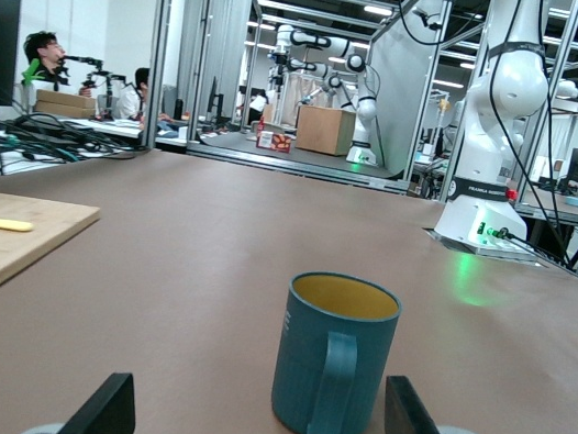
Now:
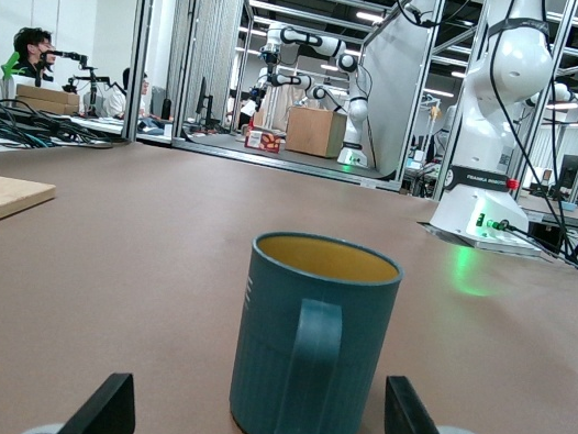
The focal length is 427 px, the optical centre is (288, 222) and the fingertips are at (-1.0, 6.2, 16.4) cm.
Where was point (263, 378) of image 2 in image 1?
[299, 387]
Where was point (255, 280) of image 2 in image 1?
[292, 315]
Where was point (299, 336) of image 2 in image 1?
[327, 361]
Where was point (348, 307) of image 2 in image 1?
[361, 337]
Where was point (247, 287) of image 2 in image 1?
[286, 318]
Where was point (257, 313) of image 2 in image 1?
[294, 340]
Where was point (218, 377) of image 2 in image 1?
[260, 383]
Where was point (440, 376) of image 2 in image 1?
[434, 377]
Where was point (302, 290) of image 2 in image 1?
[328, 325]
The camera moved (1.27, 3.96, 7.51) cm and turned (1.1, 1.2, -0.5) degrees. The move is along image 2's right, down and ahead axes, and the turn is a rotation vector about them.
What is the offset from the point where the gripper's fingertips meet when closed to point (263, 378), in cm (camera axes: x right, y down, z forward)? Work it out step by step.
In image 1: (299, 387)
Lens distortion: small
Corrected for the turn = (299, 387) rotated by (-1.1, -1.2, 0.5) degrees = (289, 396)
Parallax in x = 289 - 263 = 26 px
Pixels from centre = 289 - 288 = 1 px
Depth = (focal length * move right - pixels from centre * move ahead) / parallax = (427 * 1.27 - 1 * 7.51) / 26 = (542.29 - 7.51) / 26 = 534.78 / 26 = 20.6 cm
Right of the camera = (x - centre x) * depth / focal length = (263 - 288) * 20.6 / 427 = -1.2 cm
Down from the camera = (y - centre y) * depth / focal length = (378 - 222) * 20.6 / 427 = 7.5 cm
From the fingertips = (right, down, depth) - fingertips = (-1.2, 7.5, 20.6) - (-1.0, 6.2, 16.4) = (-0.2, 1.3, 4.2) cm
Between the fingers? no
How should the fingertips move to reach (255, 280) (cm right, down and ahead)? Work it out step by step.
In image 1: (292, 315)
Lens distortion: small
Corrected for the turn = (292, 315) rotated by (-1.1, -1.2, 0.5) degrees = (282, 324)
Parallax in y = 324 - 280 = 44 px
Pixels from centre = 324 - 222 = 102 px
Depth = (focal length * move down - pixels from centre * move ahead) / parallax = (427 * 3.96 - 102 * 7.51) / 44 = (1690.92 - 766.02) / 44 = 924.9 / 44 = 21.0 cm
Right of the camera = (x - centre x) * depth / focal length = (255 - 288) * 21.0 / 427 = -1.6 cm
Down from the camera = (y - centre y) * depth / focal length = (280 - 222) * 21.0 / 427 = 2.9 cm
From the fingertips = (right, down, depth) - fingertips = (-1.6, 2.9, 21.0) - (-1.0, 6.2, 16.4) = (-0.6, -3.3, 4.6) cm
Between the fingers? no
